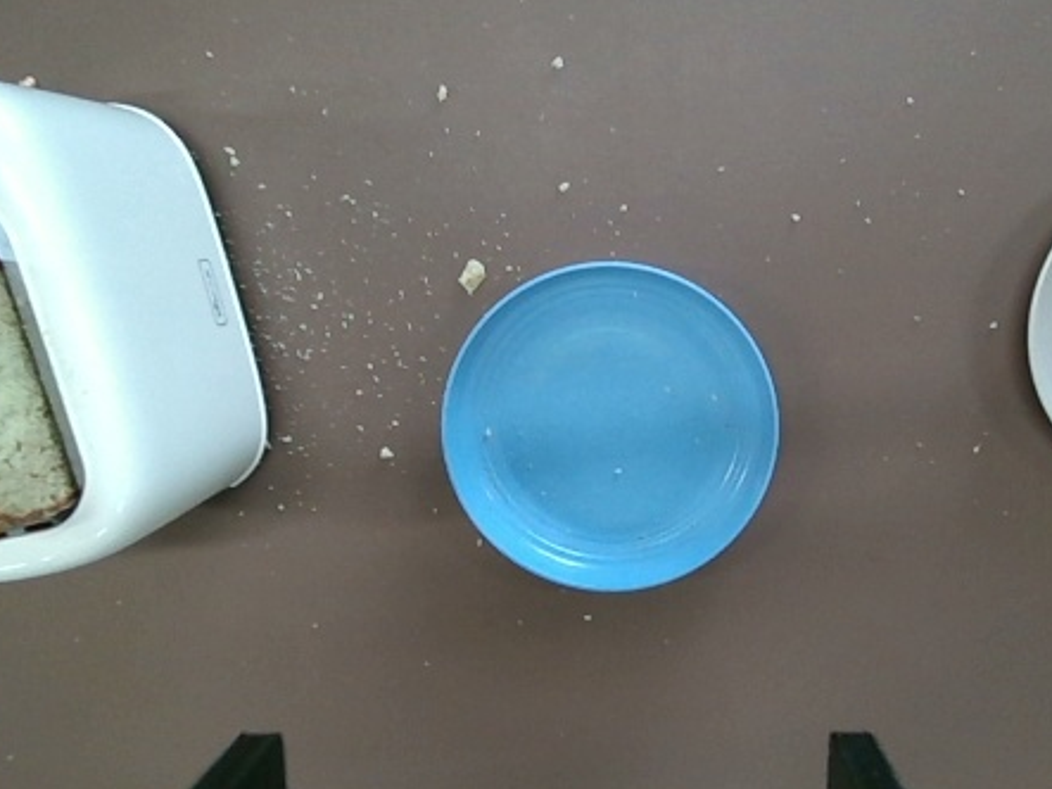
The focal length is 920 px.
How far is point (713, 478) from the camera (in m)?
0.56
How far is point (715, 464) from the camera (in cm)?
55.7
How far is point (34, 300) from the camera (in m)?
0.39
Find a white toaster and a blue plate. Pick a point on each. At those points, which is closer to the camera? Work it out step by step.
White toaster: at (79, 191), depth ≈ 40.6 cm
Blue plate: at (606, 407), depth ≈ 55.5 cm
Comparison: 40.6 < 55.5
Answer: white toaster
